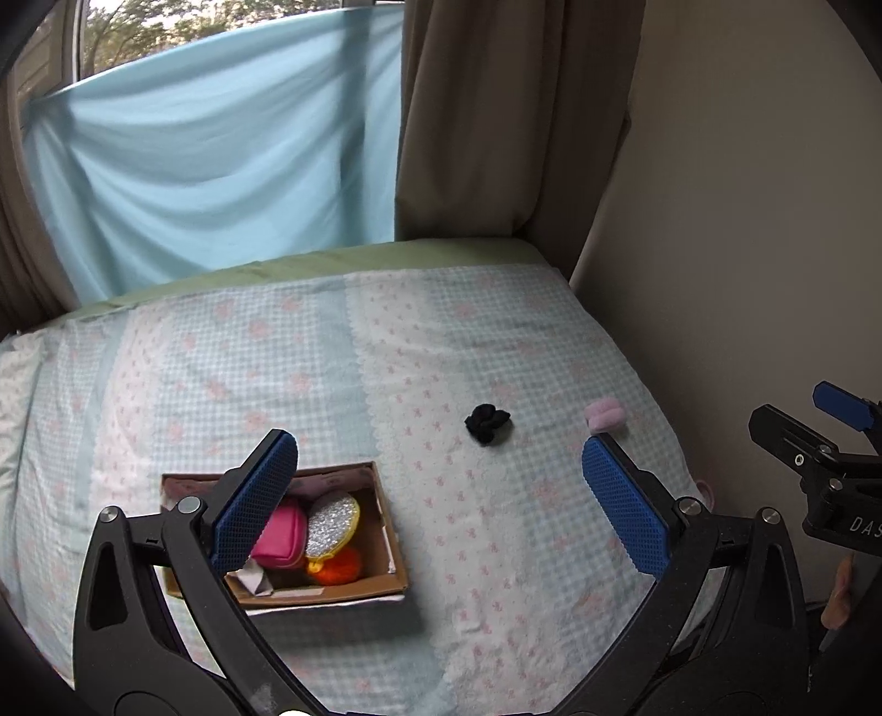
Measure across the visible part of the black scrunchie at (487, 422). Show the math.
Physical size ≈ 6.1 cm
Edge pixels: (472, 438), (496, 409)
Size in the image = √((496 − 472)² + (438 − 409)²) = 38 px
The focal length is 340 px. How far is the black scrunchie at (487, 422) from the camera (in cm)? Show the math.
Distance = focal length × physical size / size in the image = 340 × 6.1 / 38 = 54.6 cm
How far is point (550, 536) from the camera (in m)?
0.431
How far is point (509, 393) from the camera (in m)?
0.595
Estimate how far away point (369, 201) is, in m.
0.967
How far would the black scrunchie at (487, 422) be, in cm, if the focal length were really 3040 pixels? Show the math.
Distance = focal length × physical size / size in the image = 3040 × 6.1 / 38 = 488.0 cm
